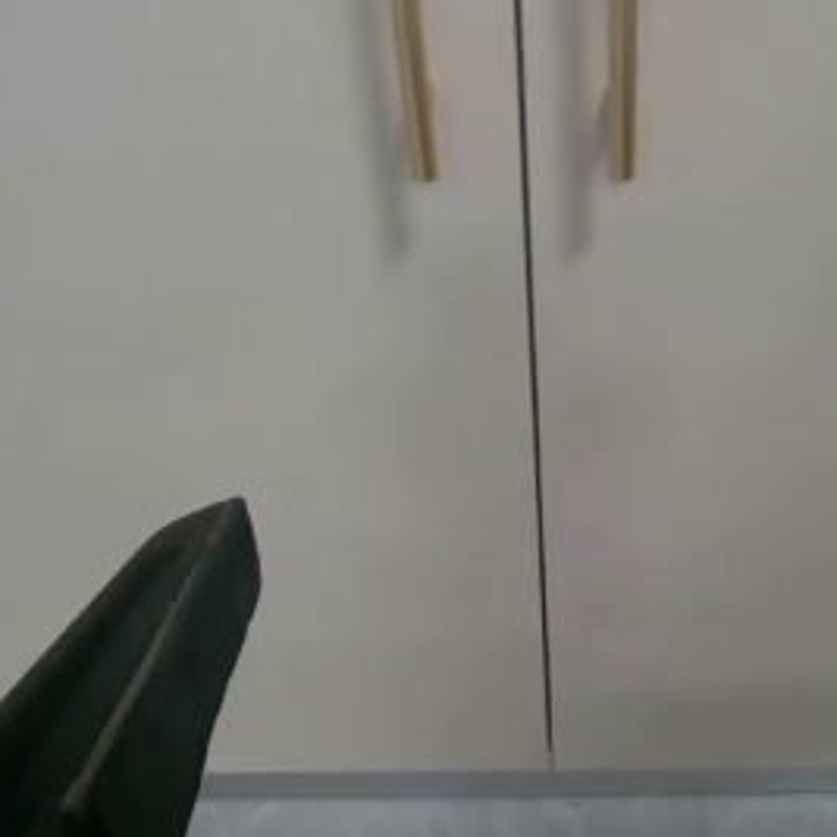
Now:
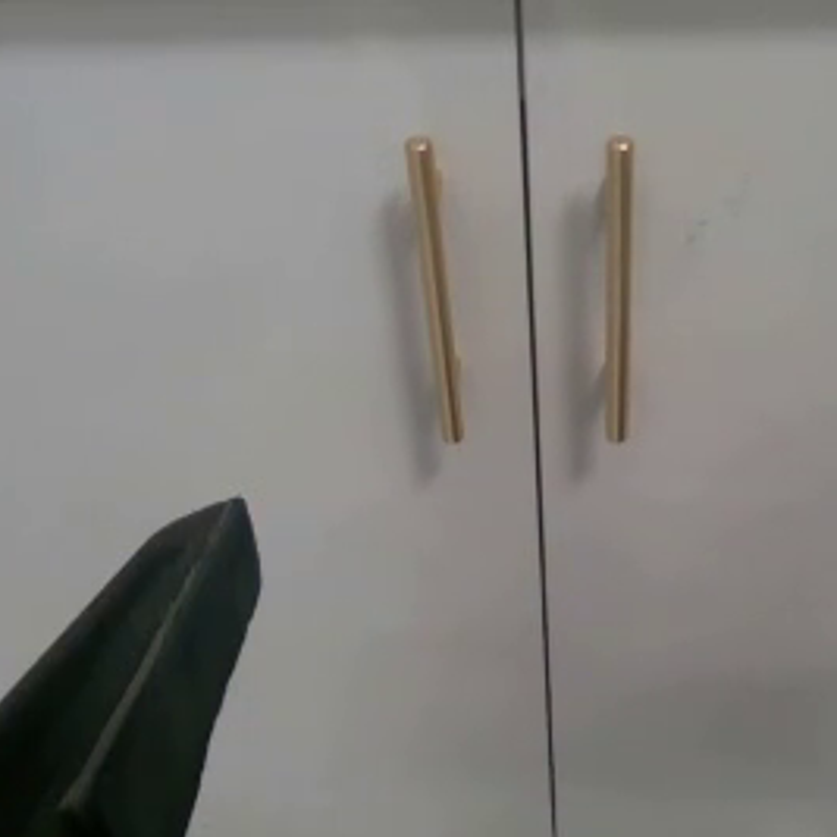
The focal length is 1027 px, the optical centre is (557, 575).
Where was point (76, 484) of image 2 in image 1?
out of view
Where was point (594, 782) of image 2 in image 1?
[593, 664]
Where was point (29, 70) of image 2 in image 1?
out of view
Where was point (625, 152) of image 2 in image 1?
out of view
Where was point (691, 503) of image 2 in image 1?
[706, 287]
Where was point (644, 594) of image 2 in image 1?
[651, 413]
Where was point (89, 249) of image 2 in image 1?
out of view
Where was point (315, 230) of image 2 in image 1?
out of view
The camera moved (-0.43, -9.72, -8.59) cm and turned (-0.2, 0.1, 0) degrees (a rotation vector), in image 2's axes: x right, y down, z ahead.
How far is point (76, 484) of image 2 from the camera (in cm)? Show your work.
In image 1: out of view, so can't triangulate
Estimated depth ≈ 55.0 cm
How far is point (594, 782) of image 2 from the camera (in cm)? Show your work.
In image 1: (593, 664)
Lens distortion: small
Corrected for the turn = (593, 664) rotated by (0.2, -0.1, 0) degrees = (591, 660)
Shift in y = 660 - 782 = -122 px
Pixels from centre = 660 - 575 = 85 px
Depth = (focal length · move down - pixels from centre · move ahead) / shift = (1027 · (-9.72) - 85 · (-8.59)) / (-122) = (-9982.44 - (-730.15)) / (-122) = -9252.29 / (-122) = 75.8 cm
